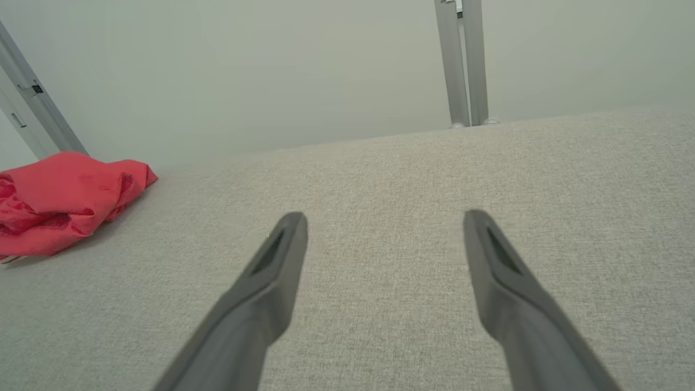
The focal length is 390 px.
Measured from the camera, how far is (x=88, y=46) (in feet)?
2.938

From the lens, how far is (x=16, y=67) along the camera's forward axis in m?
0.931

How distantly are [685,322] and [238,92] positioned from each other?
2.761 ft

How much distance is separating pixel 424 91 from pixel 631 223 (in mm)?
539

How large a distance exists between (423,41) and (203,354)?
729 mm

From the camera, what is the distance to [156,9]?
0.804 m

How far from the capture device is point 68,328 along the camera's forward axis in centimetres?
35.5

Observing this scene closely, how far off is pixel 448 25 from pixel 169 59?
59.2 centimetres

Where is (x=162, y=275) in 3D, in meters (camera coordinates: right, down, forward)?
(-0.171, 0.074, 0.374)

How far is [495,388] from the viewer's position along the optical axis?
0.211 meters

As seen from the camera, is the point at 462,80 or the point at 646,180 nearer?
the point at 646,180

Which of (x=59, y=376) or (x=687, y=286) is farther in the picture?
(x=59, y=376)

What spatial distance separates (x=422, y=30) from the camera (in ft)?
2.290

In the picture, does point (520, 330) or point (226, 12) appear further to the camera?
point (226, 12)

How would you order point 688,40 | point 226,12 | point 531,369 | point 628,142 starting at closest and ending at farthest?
1. point 531,369
2. point 628,142
3. point 688,40
4. point 226,12

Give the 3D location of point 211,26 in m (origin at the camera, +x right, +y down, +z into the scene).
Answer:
(-0.271, -0.339, 0.796)

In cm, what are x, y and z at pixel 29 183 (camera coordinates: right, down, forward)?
(-37.1, -1.4, 47.1)

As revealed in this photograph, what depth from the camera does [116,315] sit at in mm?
349

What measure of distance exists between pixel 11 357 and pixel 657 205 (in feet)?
1.794

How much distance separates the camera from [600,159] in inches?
13.58

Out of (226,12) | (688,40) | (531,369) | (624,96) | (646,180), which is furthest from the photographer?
(226,12)

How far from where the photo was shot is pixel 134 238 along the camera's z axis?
447 millimetres

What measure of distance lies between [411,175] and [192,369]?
1.149 feet
